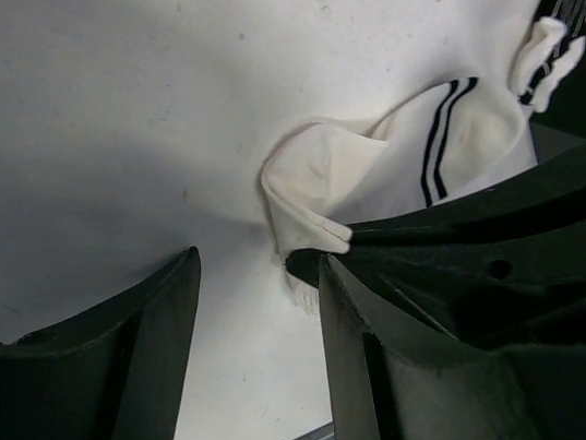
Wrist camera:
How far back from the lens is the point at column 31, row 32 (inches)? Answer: Depth: 3.3 inches.
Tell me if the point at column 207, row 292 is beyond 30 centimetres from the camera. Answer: No.
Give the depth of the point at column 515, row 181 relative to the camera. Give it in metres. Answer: I'd say 0.170 metres.
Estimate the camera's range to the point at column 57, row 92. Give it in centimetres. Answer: Roughly 9.4 centimetres from the viewpoint.
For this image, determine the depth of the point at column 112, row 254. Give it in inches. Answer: Depth: 5.0 inches.
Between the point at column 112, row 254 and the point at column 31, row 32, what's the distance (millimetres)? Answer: It comes to 65 millimetres.
